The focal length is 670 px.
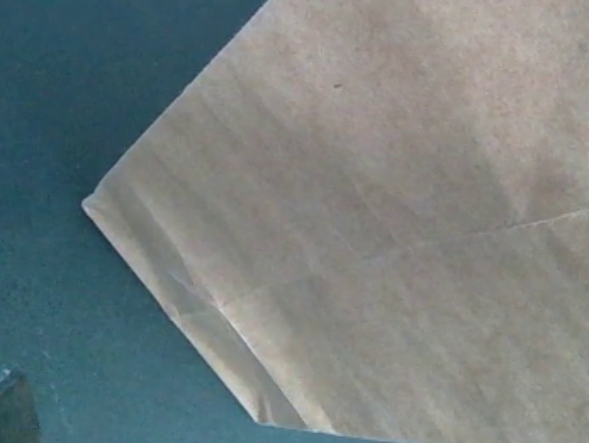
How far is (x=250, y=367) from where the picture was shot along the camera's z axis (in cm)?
25.3

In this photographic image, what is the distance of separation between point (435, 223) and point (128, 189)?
5.14 inches

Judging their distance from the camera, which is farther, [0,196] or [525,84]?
[0,196]

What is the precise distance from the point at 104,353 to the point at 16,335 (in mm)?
33

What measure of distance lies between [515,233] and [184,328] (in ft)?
0.614

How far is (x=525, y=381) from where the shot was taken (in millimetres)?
144

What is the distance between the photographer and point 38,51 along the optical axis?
0.288 meters

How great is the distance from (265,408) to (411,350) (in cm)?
11.6

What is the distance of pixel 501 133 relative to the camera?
107 mm

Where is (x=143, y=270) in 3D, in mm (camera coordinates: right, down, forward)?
(-60, 20, 274)

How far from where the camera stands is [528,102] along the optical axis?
100 mm

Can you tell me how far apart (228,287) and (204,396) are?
79mm

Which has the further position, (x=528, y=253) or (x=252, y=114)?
(x=252, y=114)

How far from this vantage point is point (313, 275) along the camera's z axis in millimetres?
184

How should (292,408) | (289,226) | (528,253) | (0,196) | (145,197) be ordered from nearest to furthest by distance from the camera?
(528,253)
(289,226)
(145,197)
(292,408)
(0,196)

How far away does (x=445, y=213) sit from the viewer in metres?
0.130

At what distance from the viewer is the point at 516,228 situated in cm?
11.8

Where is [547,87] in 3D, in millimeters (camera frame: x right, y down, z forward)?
(38, -20, 96)

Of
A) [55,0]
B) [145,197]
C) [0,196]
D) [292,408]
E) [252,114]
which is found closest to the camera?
[252,114]

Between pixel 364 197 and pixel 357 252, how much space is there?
0.067 ft

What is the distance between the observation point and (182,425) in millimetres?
277

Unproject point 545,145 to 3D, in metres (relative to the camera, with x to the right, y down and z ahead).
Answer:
(0.040, -0.012, 0.103)
